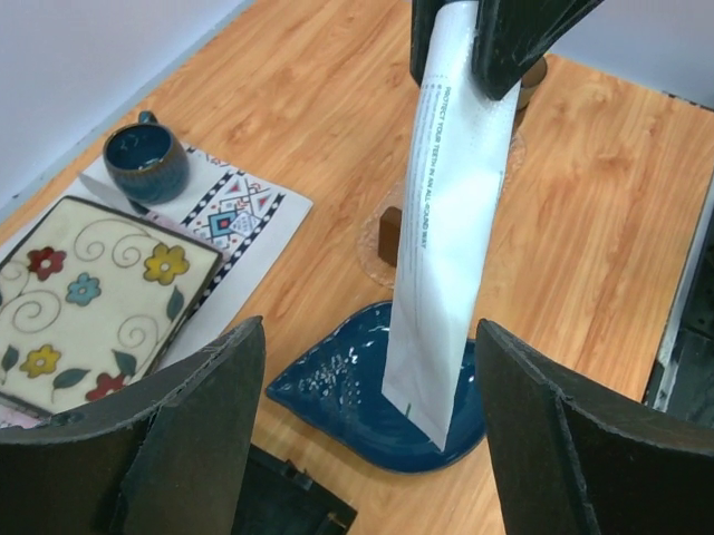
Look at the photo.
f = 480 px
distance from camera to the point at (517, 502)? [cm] around 10 centimeters
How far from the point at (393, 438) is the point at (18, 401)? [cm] around 34 centimeters
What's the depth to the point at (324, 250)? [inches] around 21 inches
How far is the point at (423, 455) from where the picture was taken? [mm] around 411 millimeters
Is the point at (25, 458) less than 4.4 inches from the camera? yes
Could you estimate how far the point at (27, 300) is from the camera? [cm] around 51 centimeters
